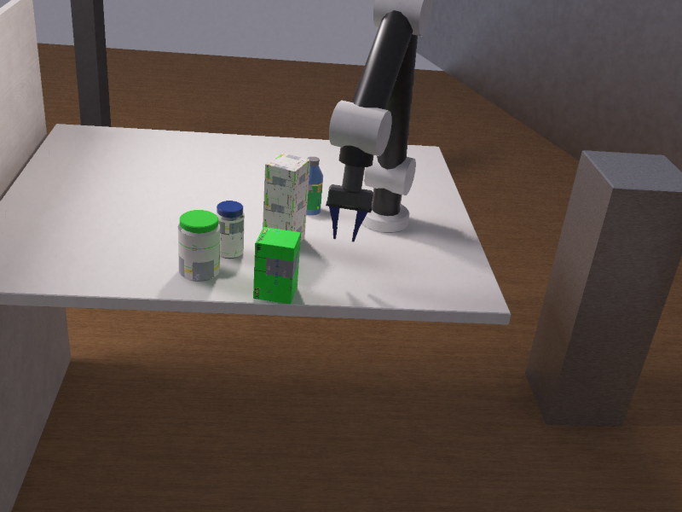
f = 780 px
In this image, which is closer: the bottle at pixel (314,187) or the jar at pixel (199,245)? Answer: The jar.
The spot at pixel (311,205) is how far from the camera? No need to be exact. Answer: 6 ft.
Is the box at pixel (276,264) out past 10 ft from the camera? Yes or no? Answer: No.
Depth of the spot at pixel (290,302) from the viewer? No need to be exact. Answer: 5 ft.
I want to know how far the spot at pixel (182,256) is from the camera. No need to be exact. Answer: 5 ft.
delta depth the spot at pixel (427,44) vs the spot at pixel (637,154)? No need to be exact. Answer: 13 ft.
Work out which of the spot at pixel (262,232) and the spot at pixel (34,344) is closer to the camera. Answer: The spot at pixel (262,232).
